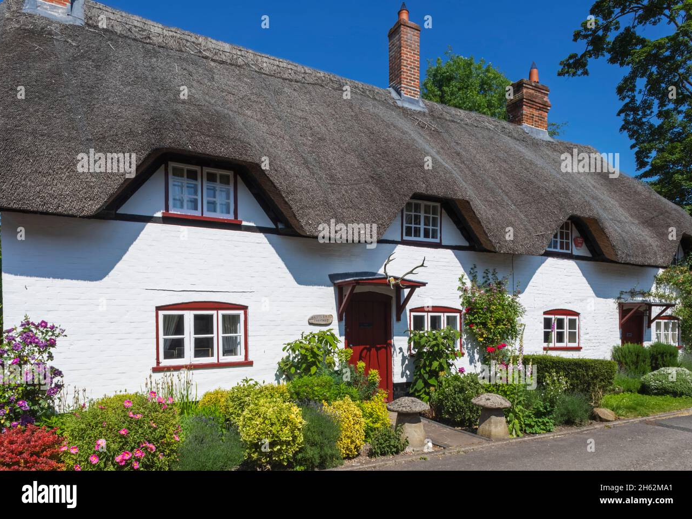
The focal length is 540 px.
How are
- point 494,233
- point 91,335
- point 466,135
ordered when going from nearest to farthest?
1. point 91,335
2. point 494,233
3. point 466,135

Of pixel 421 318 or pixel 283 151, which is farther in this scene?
pixel 421 318

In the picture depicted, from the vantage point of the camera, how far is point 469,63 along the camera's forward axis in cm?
2783

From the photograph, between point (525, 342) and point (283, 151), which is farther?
point (525, 342)

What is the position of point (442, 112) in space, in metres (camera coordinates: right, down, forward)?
(2.75, -4.18, 15.39)

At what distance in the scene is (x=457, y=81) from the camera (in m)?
27.8

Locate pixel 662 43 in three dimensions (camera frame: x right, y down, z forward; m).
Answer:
(11.33, -7.72, 19.35)

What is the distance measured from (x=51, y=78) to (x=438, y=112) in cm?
1003

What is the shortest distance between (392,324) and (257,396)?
4.03 metres

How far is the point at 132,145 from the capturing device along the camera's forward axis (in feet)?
25.0

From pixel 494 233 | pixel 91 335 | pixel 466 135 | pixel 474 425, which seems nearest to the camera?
pixel 91 335

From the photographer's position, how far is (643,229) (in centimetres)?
1487

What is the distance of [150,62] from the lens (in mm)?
9720

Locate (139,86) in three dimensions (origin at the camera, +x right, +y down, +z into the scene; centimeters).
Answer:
(-334, -280, 878)

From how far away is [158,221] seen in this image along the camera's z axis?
837cm

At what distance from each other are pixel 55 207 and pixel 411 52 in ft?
36.4

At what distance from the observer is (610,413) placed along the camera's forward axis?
403 inches

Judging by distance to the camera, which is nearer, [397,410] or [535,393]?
[397,410]

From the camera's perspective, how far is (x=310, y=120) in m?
11.1

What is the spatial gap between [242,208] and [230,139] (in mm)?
1224

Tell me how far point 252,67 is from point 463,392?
823cm

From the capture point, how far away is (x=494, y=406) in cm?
866
